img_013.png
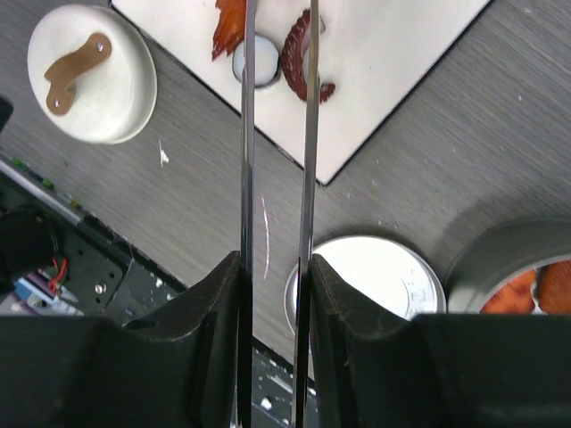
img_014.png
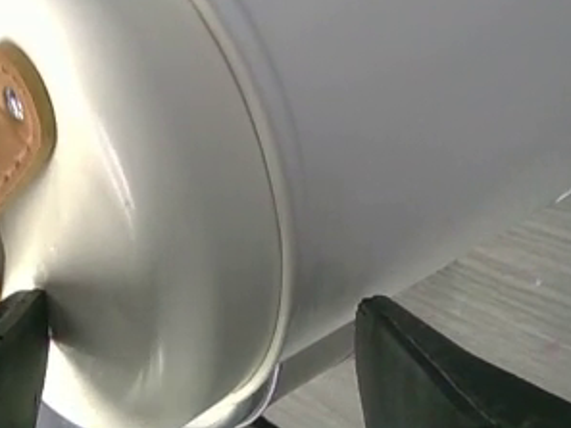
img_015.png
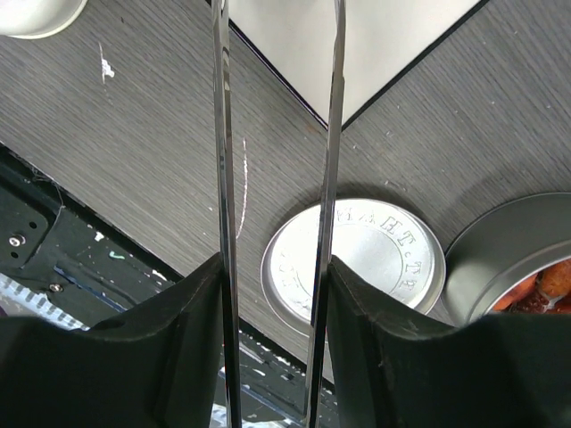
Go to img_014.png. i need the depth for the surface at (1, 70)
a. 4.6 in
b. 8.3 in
a
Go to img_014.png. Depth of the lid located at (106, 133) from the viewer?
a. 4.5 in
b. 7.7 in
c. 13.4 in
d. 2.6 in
a
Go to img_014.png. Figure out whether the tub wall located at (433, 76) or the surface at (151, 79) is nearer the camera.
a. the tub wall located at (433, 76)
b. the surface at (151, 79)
b
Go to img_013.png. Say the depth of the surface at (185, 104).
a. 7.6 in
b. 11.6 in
b
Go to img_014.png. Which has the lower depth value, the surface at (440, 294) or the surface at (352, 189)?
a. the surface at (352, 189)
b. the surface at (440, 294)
a
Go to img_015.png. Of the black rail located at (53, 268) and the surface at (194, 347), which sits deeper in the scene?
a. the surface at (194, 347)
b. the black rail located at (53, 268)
b
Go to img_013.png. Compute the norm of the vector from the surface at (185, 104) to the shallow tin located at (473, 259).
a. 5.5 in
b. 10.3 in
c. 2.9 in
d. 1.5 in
b
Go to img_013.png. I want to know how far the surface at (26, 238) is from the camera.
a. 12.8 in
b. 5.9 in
a
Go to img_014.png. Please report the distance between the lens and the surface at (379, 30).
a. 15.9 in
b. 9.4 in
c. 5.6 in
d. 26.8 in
c
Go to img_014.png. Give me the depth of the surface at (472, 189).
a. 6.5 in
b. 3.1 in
a
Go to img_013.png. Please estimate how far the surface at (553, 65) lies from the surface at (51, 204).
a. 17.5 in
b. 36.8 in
a
